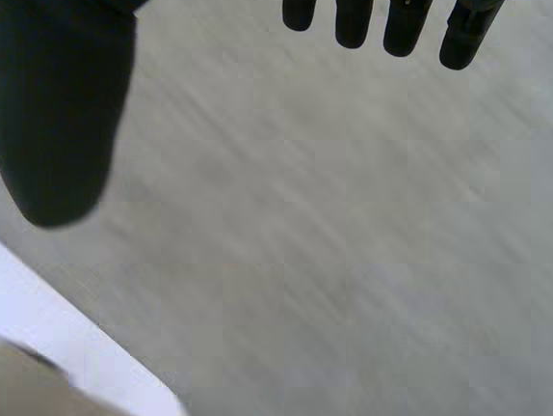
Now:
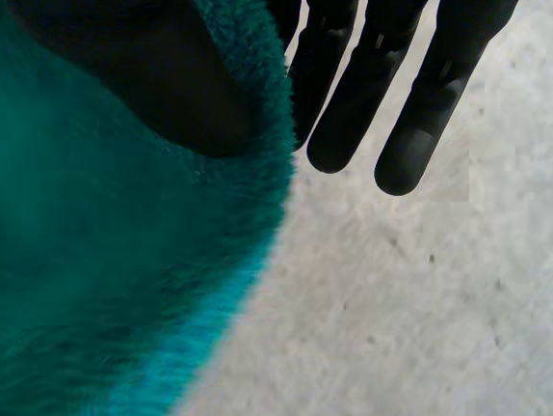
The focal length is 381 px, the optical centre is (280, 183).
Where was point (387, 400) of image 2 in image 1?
[305, 104]
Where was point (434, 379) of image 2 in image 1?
[348, 83]
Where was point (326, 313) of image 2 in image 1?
[237, 27]
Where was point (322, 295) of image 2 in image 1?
[232, 9]
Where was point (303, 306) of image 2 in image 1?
[213, 21]
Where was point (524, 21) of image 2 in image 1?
out of view
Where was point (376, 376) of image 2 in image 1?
[293, 84]
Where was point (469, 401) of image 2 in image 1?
[381, 99]
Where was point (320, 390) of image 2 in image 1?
[239, 101]
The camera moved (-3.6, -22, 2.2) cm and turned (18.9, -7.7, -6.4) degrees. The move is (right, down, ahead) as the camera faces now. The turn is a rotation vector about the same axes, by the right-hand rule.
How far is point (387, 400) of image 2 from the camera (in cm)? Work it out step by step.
Same point in image 1: (305, 104)
Lens distortion: small
Corrected for the turn = (305, 104) rotated by (-18.9, 7.7, 6.4) degrees = (359, 237)
Parallax in y = 237 - 400 = -163 px
Pixels from centre = 237 - 183 = 54 px
Depth = (focal length × move down - pixels from centre × move ahead) / parallax = (381 × (-22) - 54 × 2.2) / (-163) = (-8382 - 118.8) / (-163) = -8500.8 / (-163) = 52.2 cm
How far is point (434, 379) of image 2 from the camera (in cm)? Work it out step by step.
Same point in image 1: (348, 83)
Lens distortion: small
Corrected for the turn = (348, 83) rotated by (-18.9, 7.7, 6.4) degrees = (404, 221)
Parallax in y = 221 - 379 = -158 px
Pixels from centre = 221 - 183 = 38 px
Depth = (focal length × move down - pixels from centre × move ahead) / parallax = (381 × (-22) - 38 × 2.2) / (-158) = (-8382 - 83.6) / (-158) = -8465.6 / (-158) = 53.6 cm
